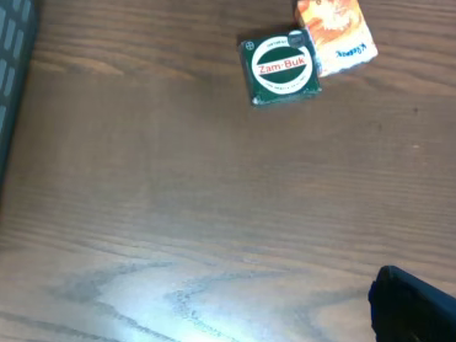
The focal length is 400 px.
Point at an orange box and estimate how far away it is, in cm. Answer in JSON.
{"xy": [328, 12], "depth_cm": 37.4}
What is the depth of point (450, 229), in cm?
36.9
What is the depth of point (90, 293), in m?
0.386
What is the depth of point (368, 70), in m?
0.393
